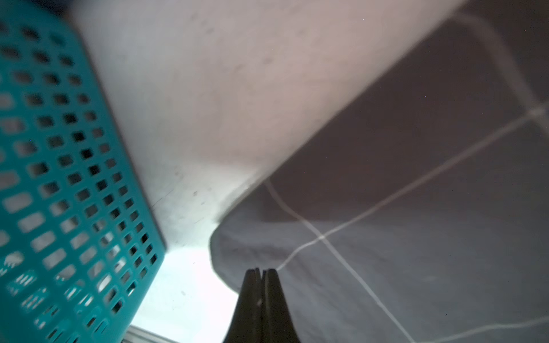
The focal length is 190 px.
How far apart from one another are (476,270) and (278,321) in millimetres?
99

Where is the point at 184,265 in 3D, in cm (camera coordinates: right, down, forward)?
(-8.6, 9.0, 19.7)

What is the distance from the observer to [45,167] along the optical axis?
112 mm

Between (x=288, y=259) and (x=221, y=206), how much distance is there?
6.3 centimetres

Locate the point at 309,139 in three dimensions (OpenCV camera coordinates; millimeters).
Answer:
(24, -17, 109)

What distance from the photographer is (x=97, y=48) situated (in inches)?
5.20

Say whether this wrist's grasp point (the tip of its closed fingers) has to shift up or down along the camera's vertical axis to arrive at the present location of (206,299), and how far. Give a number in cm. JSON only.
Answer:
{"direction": "down", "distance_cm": 7.8}

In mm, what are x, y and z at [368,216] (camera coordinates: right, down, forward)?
(54, 22, 103)

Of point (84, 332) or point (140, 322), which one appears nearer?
point (84, 332)

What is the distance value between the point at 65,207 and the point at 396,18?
0.20 metres

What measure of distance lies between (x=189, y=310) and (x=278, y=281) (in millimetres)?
204

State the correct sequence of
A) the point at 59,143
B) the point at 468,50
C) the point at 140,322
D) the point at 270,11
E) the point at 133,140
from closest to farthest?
the point at 468,50, the point at 270,11, the point at 59,143, the point at 133,140, the point at 140,322

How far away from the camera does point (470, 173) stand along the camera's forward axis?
0.266 ft

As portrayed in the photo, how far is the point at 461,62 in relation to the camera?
0.238 feet

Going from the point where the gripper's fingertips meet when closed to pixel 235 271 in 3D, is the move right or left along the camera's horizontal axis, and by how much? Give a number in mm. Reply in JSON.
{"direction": "left", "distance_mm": 25}

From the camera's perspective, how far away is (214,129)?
0.13m

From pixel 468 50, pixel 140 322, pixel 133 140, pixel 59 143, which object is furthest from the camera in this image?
pixel 140 322

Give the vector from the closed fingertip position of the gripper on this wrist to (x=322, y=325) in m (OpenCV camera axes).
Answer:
(0.039, 0.052, 0.043)

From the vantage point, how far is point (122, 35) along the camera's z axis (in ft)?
0.41

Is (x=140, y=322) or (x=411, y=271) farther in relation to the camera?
(x=140, y=322)

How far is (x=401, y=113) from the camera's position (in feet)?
0.27

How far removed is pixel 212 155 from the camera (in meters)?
0.14

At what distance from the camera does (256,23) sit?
0.324ft

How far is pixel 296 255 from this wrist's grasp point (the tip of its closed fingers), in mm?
35

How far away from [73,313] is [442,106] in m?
0.22

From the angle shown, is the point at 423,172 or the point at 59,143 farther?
the point at 59,143

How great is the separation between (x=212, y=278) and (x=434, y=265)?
17.7 cm
